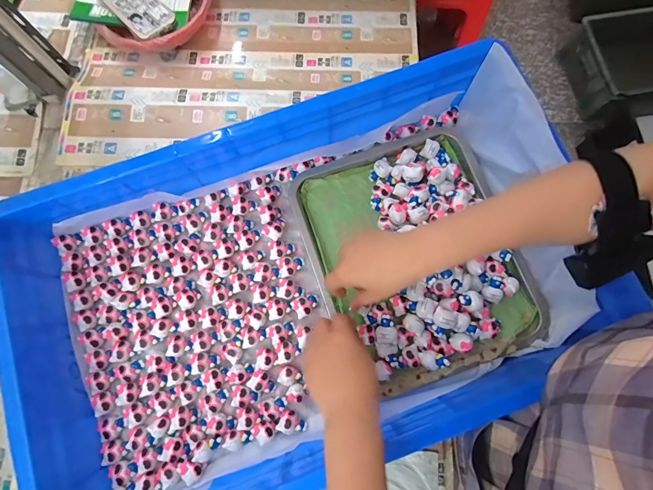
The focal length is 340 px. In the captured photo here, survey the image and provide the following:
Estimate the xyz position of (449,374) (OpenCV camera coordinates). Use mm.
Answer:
(149, 156, 415)

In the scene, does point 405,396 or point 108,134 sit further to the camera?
point 108,134

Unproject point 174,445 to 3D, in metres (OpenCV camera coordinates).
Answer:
(-0.179, 0.236, 0.405)

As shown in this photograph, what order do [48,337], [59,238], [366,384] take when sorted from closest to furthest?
[366,384], [48,337], [59,238]

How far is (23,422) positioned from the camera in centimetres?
34.5

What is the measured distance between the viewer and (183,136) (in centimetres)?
56.4

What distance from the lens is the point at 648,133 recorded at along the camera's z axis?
1.188 metres

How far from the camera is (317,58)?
0.615 m

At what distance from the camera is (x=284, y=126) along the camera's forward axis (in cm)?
41.3

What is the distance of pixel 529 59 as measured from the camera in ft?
4.721

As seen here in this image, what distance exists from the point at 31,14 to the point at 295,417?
0.823 metres

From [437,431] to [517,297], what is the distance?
0.211 meters

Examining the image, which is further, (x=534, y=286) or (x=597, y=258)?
(x=534, y=286)

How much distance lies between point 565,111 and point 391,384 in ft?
4.883

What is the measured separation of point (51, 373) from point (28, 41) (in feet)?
1.577

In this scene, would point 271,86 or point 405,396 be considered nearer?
point 405,396

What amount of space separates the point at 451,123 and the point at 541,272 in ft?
0.806

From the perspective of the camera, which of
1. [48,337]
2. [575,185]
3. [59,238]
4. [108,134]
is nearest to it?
[575,185]

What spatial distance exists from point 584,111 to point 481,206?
144.4 cm

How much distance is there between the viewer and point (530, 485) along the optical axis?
9.85 inches

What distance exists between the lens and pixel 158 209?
1.571 ft

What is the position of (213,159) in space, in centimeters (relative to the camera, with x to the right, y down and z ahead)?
(-14.2, -10.6, 42.9)

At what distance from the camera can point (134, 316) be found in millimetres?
445
